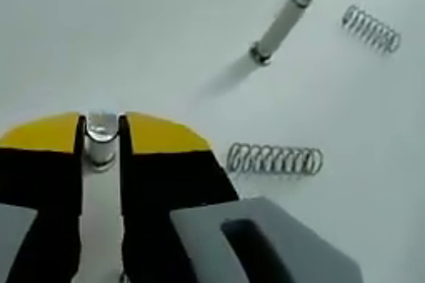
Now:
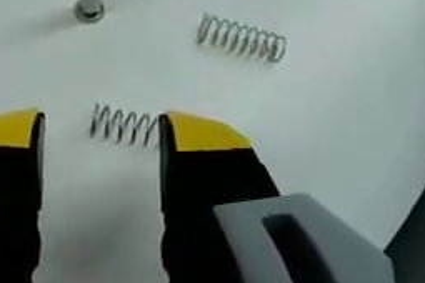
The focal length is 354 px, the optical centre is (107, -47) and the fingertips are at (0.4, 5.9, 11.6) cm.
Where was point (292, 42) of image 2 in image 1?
[327, 152]
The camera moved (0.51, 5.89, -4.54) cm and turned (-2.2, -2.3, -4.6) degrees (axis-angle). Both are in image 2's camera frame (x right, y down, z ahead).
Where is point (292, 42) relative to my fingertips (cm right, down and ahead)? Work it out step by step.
Same point in image 1: (327, 152)
Lens distortion: too large to triangulate
Estimated depth ~ 19.7 cm
Right of the camera ~ 11.7 cm
Down from the camera ~ 5.6 cm
Offset = (right, down, depth) - fingertips = (11.7, 5.6, 19.7) - (0.4, 5.9, 11.6) = (11.3, -0.3, 8.1) cm
Would the fingertips close on that exact spot? no
